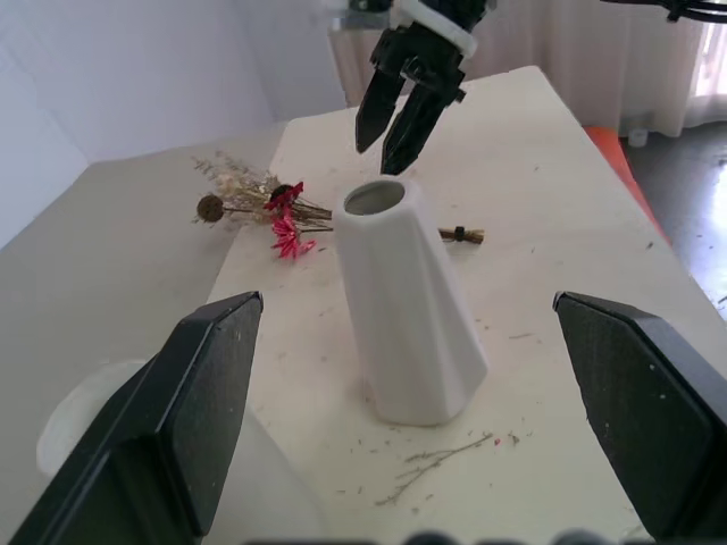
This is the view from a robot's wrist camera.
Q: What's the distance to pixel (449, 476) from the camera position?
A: 0.241 meters
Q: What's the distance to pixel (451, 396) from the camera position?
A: 0.256 meters
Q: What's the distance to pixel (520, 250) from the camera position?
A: 0.363 meters
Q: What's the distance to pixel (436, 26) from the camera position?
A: 0.284 meters
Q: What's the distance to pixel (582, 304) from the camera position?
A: 0.090 meters
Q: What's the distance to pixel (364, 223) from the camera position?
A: 0.195 meters
